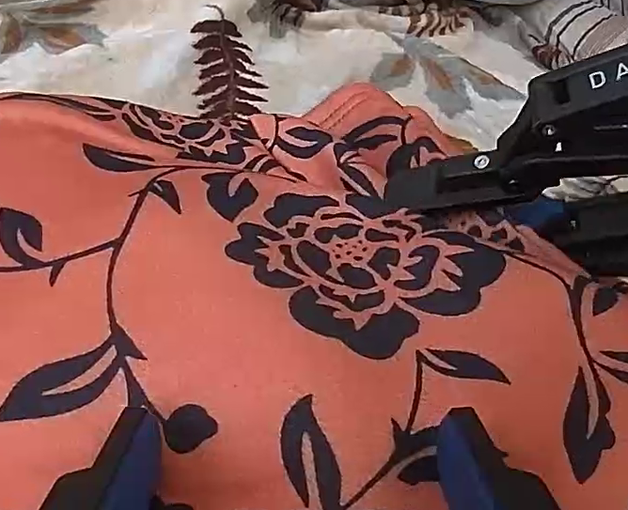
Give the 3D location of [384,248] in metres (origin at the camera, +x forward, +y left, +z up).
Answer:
(0.164, -0.020, 0.002)

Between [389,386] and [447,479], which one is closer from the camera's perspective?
[447,479]

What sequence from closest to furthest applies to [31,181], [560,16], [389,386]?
[389,386], [31,181], [560,16]

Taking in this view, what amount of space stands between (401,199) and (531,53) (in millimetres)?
509

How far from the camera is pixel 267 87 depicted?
1.295 ft

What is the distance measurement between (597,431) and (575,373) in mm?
17

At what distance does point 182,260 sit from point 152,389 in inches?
1.49

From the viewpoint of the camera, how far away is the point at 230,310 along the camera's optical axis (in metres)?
0.14

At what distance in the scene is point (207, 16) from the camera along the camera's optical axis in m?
0.40

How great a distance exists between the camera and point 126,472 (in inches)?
3.59

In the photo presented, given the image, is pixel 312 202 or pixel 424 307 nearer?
pixel 424 307

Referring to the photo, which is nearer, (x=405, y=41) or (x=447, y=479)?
(x=447, y=479)

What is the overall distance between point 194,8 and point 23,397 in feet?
1.24

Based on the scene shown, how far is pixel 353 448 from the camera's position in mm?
114

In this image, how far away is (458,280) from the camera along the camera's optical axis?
0.15 m

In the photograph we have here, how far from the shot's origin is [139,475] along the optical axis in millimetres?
96

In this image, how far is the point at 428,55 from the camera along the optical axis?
0.47 metres

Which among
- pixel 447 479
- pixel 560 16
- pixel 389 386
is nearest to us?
pixel 447 479

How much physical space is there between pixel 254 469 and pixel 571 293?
99 mm

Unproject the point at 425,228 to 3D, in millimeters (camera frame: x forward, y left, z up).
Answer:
(173, -34, 8)

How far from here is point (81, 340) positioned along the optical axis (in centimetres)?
13.2

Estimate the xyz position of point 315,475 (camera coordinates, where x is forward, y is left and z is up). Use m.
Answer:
(0.111, 0.000, -0.045)

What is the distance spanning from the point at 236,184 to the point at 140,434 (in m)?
0.10
